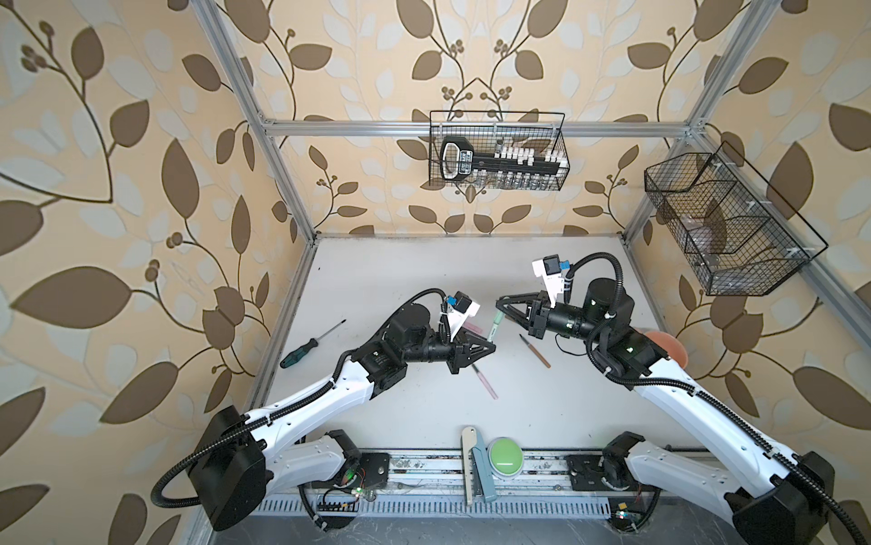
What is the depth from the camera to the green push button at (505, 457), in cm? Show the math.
Physical size ≈ 7.7 cm
Edge pixels: (488, 457), (522, 457)
Size in the image = 522 - 488 = 34 px
Focal length ≈ 330 px
Distance = focal length × physical size / size in the image = 330 × 7.7 / 34 = 74.7 cm
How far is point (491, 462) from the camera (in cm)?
74.4
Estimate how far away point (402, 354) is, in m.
0.586
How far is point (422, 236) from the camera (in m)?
1.237
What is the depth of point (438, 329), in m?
0.642
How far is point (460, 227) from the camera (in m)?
1.238
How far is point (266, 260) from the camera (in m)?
0.998
